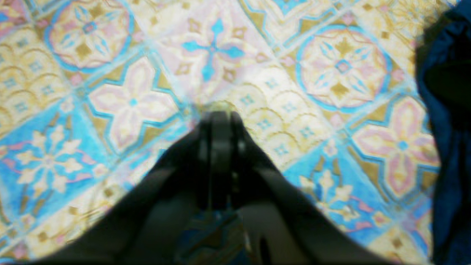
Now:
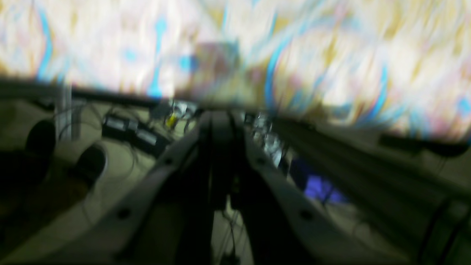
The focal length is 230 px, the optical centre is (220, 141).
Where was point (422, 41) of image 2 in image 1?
out of view
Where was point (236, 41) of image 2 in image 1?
out of view
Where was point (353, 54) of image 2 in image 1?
out of view
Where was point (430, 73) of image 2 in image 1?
out of view
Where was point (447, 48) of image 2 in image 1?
out of view
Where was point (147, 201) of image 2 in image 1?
on the gripper
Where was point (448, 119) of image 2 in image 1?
out of view
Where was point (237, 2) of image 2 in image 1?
out of view
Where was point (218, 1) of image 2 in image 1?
out of view
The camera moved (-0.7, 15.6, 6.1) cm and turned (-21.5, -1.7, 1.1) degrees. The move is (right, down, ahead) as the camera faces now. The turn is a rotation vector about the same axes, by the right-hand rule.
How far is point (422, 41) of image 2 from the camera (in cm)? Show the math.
Same point in image 1: out of view, so can't triangulate
Estimated depth ≈ 15.6 cm
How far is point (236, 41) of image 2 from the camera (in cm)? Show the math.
Same point in image 1: out of view, so can't triangulate
Estimated depth ≈ 16.4 cm
